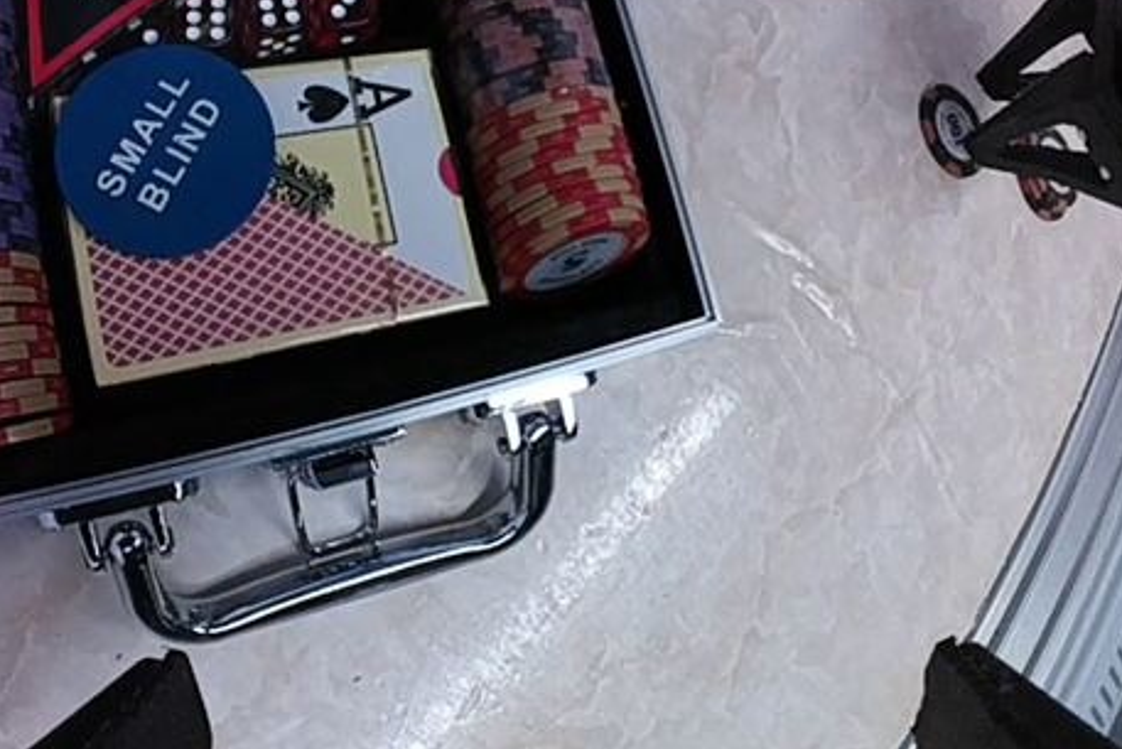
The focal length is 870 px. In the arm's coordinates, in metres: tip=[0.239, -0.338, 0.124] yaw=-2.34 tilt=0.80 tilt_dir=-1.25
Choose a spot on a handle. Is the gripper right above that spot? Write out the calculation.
Handle: at (335, 573)
Going straight down, the gripper lands at: (358, 600)
Gap right in the picture ~ -0.005 m
Gap up in the picture ~ 0.006 m
Picture right, in the arm's axes = (cos(yaw), sin(yaw)) = (cos(-2.34), sin(-2.34)) = (-0.696, -0.718)
Picture up, in the arm's axes = (-sin(yaw), cos(yaw)) = (0.718, -0.696)
Move = gap right * picture right + gap up * picture up = -0.005 * (-0.696, -0.718) + 0.006 * (0.718, -0.696) = (0.008, -0.001) m
New position = tip + move = (0.239, -0.338) + (0.008, -0.001) = (0.247, -0.339) m
Length of the move = sqrt(0.008**2 + (-0.001)**2) = 0.008 m
Lined up (within 0.02 m)? 0.008 < 0.02, so yes
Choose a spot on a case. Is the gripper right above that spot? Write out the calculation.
Case: at (313, 408)
Going straight down, the gripper lands at: (358, 600)
Gap right in the picture ~ -0.014 m
Gap up in the picture ~ 0.043 m
Picture right, in the arm's axes = (cos(yaw), sin(yaw)) = (cos(-2.34), sin(-2.34)) = (-0.696, -0.718)
Picture up, in the arm's axes = (-sin(yaw), cos(yaw)) = (0.718, -0.696)
Move = gap right * picture right + gap up * picture up = -0.014 * (-0.696, -0.718) + 0.043 * (0.718, -0.696) = (0.041, -0.020) m
New position = tip + move = (0.239, -0.338) + (0.041, -0.020) = (0.280, -0.358) m
Length of the move = sqrt(0.041**2 + (-0.020)**2) = 0.046 m
Lined up (within 0.02 m)? 0.046 >= 0.02, so no
